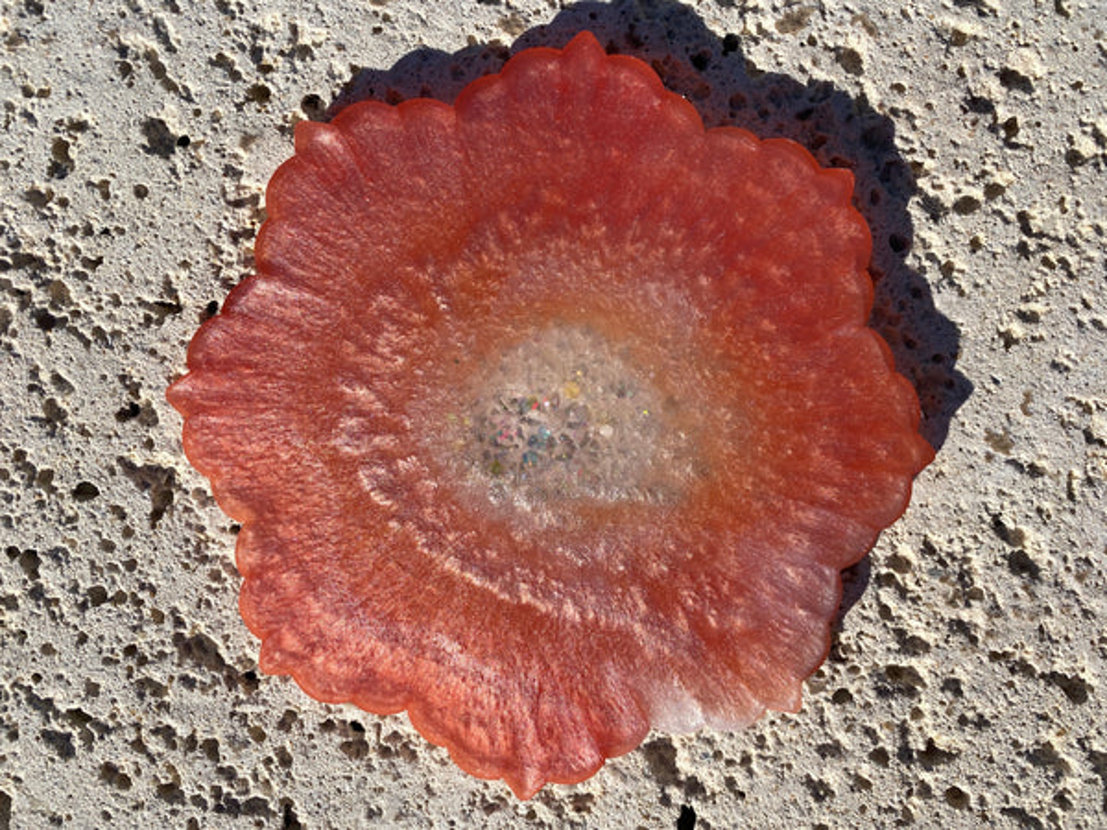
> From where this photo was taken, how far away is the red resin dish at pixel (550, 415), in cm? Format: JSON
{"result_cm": 15.7}
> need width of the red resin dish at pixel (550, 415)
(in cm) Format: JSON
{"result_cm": 10.0}
